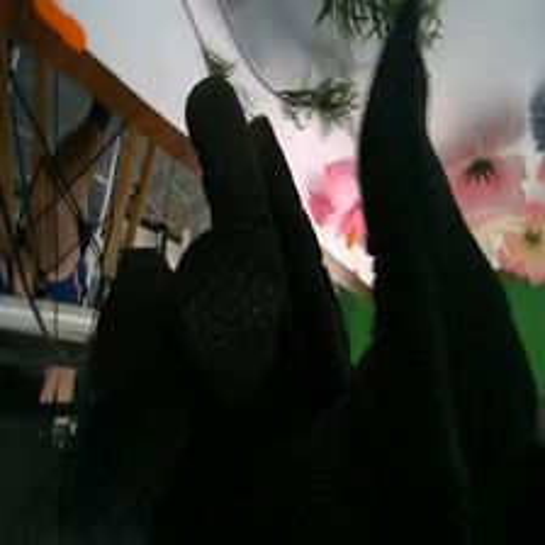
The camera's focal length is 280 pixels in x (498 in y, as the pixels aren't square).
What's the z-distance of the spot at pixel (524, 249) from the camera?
23.4 cm
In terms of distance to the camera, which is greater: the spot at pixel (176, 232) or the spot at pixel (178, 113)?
the spot at pixel (176, 232)
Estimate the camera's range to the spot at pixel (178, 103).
16.4 cm
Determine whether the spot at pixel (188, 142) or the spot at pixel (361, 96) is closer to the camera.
the spot at pixel (361, 96)
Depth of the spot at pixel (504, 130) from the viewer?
17.4 cm
